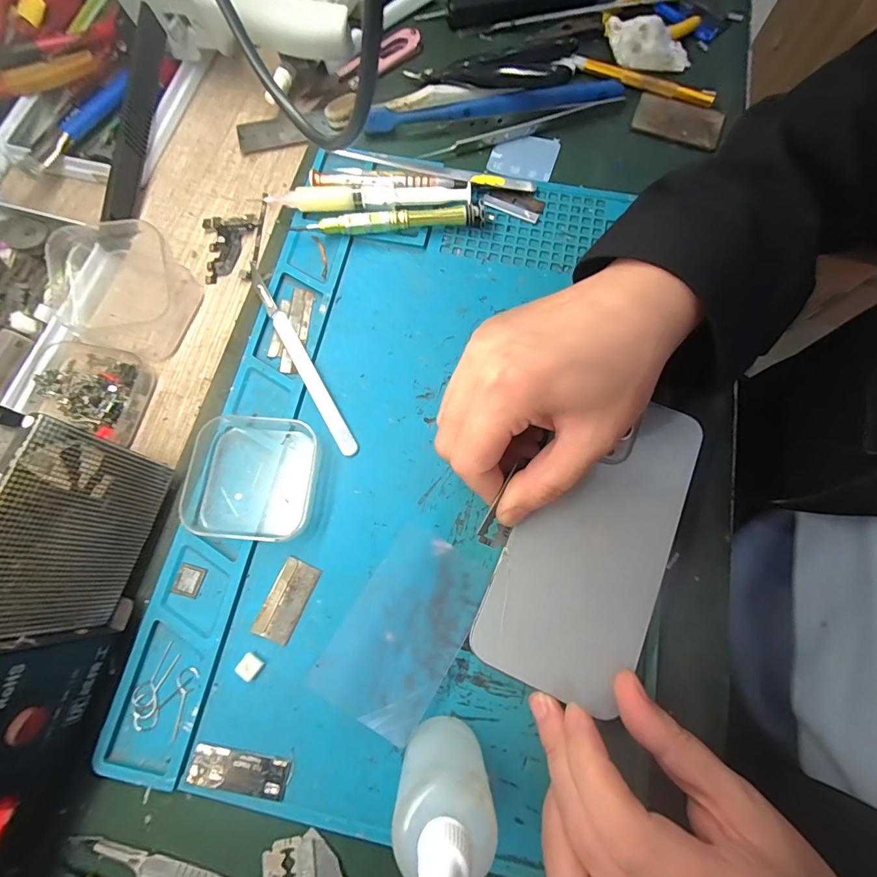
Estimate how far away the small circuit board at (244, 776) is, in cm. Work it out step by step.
Endpoints: (189, 762), (288, 782)
Actual size ≈ 4.5 cm
Size in the image = √((288 - 189)² + (782 - 762)²) = 101 px
Focal length ≈ 430 px
Distance from the camera = focal length · actual size / size in the image = 430 · 4.5 / 101 = 19.2 cm
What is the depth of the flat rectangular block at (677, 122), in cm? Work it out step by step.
Endpoints: (634, 112), (721, 133)
Actual size ≈ 6.5 cm
Size in the image = √((721 - 634)² + (133 - 112)²) = 89 px
Distance from the camera = focal length · actual size / size in the image = 430 · 6.5 / 89 = 31.4 cm
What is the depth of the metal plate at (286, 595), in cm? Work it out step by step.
Endpoints: (306, 562), (267, 639)
Actual size ≈ 4.3 cm
Size in the image = √((306 - 267)² + (639 - 562)²) = 86 px
Distance from the camera = focal length · actual size / size in the image = 430 · 4.3 / 86 = 21.5 cm
